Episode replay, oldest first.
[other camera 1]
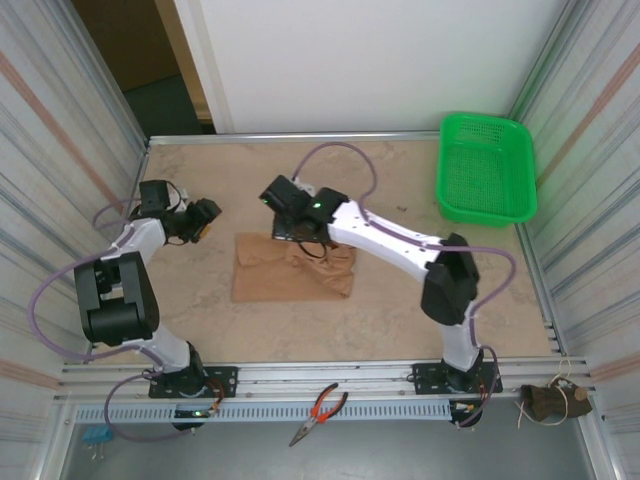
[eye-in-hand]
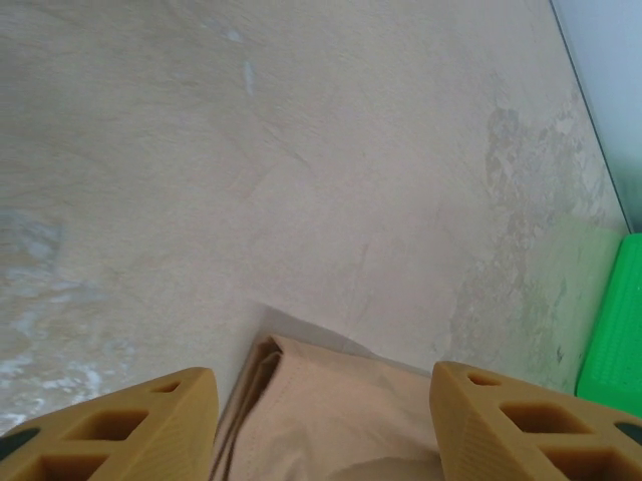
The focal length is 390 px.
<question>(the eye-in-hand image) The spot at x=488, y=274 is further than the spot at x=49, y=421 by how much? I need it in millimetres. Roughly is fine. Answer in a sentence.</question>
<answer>From the camera, the spot at x=488, y=274 is more distant than the spot at x=49, y=421 by 268 mm.</answer>
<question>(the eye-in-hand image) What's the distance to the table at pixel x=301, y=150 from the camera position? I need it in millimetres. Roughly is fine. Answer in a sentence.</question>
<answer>The range from the camera to the table at pixel x=301, y=150 is 187 mm.</answer>
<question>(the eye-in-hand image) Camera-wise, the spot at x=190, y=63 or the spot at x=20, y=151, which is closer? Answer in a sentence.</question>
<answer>Between the spot at x=190, y=63 and the spot at x=20, y=151, the lens is nearest to the spot at x=20, y=151.</answer>
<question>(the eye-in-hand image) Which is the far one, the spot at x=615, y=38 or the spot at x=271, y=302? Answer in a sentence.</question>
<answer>Between the spot at x=615, y=38 and the spot at x=271, y=302, the more distant from the lens is the spot at x=615, y=38.</answer>
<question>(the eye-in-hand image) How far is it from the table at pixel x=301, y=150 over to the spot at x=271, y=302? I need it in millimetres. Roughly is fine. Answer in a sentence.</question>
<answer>The table at pixel x=301, y=150 and the spot at x=271, y=302 are 73 mm apart.</answer>
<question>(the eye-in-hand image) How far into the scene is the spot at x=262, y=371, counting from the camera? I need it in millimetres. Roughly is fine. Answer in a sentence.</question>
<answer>Judging by eye, the spot at x=262, y=371 is 187 mm from the camera.</answer>
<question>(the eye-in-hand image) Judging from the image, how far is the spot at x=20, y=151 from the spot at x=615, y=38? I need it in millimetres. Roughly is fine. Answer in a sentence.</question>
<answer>distance from the spot at x=20, y=151 to the spot at x=615, y=38 is roughly 604 mm</answer>
